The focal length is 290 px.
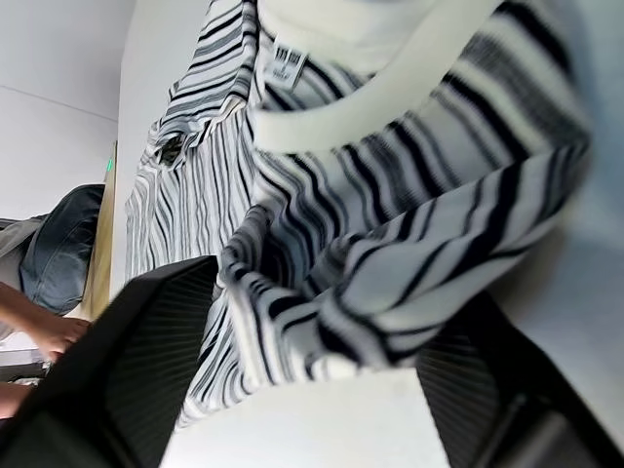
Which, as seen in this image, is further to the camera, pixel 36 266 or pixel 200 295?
pixel 36 266

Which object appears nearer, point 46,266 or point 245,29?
point 245,29

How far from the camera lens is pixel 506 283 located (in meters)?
0.073

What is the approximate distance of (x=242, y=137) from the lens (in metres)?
0.182

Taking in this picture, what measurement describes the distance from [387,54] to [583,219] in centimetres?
8.0

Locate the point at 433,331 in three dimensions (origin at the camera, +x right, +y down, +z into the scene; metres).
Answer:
(0.028, 0.019, 0.069)

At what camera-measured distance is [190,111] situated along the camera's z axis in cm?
24.2

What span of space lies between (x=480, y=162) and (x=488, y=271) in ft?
0.109

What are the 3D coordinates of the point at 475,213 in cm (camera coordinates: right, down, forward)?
(4.2, -1.0, 7.7)

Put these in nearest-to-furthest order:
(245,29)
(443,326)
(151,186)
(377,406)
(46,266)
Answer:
(443,326)
(377,406)
(245,29)
(151,186)
(46,266)

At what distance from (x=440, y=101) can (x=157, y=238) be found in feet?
0.922

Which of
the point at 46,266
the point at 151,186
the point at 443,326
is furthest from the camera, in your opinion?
the point at 46,266

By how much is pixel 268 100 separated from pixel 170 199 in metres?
0.179

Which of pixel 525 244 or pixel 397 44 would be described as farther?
pixel 397 44

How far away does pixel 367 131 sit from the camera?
10.6cm

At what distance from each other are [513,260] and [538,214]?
1.3 cm

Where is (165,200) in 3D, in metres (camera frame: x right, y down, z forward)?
(-0.142, -0.048, 0.284)

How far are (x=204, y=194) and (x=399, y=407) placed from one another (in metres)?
0.184

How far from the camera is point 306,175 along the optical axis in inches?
4.70

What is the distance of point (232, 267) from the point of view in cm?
11.4

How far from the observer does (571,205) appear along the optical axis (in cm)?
7.1

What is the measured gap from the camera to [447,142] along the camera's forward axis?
89 millimetres

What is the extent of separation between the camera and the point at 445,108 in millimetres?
90
